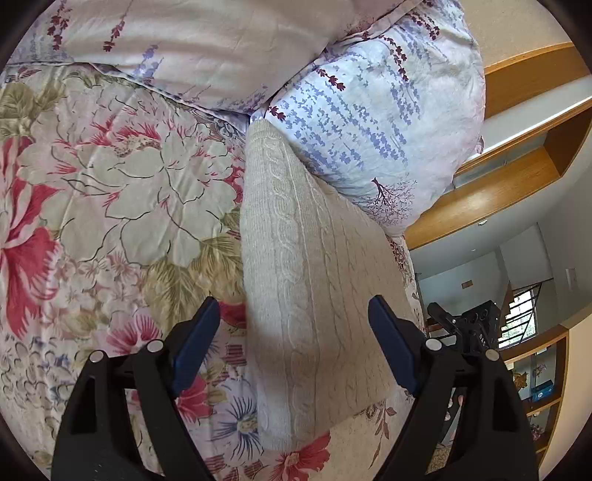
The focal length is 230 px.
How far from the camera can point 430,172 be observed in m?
0.304

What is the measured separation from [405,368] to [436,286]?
16.676 feet

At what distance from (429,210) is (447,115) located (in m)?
1.447

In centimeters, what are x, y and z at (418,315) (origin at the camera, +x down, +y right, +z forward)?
(17.8, 29.8, 47.2)

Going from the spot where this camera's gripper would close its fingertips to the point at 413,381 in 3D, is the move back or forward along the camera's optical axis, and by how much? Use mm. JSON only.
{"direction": "back", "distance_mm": 69}

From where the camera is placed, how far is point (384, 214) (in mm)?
343

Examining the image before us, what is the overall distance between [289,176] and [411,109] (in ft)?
0.646

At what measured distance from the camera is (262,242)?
13.4cm

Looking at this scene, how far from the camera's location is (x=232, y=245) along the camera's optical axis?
0.154m

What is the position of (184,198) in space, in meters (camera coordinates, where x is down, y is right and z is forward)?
(-0.028, -0.071, 0.133)

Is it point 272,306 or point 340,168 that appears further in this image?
point 340,168

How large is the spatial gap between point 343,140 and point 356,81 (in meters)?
0.068

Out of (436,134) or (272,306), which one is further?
(436,134)

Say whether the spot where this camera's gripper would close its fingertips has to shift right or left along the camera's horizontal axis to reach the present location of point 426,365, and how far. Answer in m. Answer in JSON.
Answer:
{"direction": "right", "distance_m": 0.048}

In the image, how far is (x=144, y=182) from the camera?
112mm

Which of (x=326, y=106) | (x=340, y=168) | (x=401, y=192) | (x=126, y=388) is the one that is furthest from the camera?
(x=401, y=192)

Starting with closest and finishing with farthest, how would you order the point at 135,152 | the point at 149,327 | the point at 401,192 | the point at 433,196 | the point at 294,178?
the point at 149,327 < the point at 135,152 < the point at 294,178 < the point at 401,192 < the point at 433,196

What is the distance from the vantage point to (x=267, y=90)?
0.183 m

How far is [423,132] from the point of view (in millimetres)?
245

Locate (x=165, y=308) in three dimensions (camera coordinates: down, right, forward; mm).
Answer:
(35, -67, 101)

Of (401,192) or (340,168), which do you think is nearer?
(340,168)

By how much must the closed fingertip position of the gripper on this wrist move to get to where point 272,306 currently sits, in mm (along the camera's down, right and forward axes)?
(0, -12, -12)

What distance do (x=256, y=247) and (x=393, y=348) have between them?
93 mm

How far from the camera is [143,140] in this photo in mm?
118

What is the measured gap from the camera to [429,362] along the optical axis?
0.063m

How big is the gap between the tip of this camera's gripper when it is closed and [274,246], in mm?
34

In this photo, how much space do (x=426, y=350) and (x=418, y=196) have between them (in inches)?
13.06
